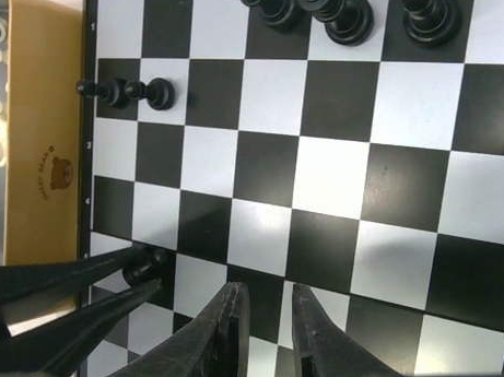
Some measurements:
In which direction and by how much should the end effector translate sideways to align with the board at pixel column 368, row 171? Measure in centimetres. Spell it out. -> right by four centimetres
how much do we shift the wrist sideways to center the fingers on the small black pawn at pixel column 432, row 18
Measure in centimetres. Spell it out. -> right by six centimetres
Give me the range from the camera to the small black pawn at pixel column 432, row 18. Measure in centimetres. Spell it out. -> sixteen centimetres
